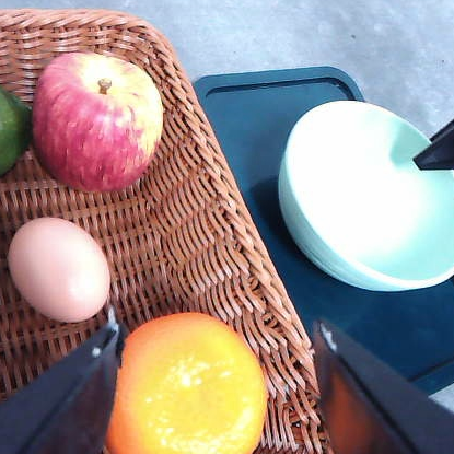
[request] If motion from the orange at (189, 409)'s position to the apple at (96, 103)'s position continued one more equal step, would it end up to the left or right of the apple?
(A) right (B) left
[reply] (B)
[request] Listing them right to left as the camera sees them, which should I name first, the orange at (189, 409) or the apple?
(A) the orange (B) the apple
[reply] (A)
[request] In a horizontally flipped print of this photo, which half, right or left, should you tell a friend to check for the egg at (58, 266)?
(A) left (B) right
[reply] (B)
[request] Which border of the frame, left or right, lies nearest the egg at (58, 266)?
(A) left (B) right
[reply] (A)
